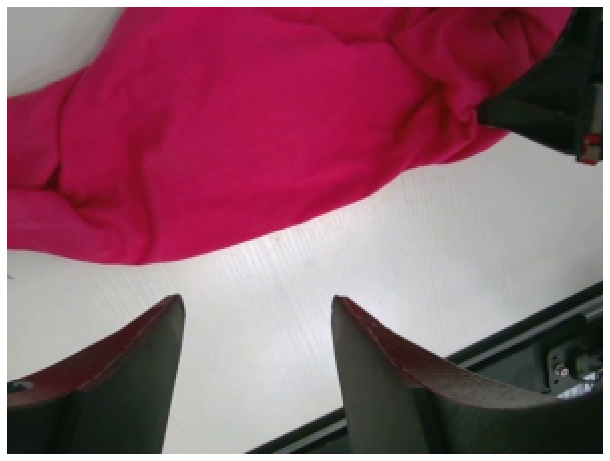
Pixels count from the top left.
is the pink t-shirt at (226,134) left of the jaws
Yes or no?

Yes

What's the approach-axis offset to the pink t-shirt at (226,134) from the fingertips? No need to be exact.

0.19 meters

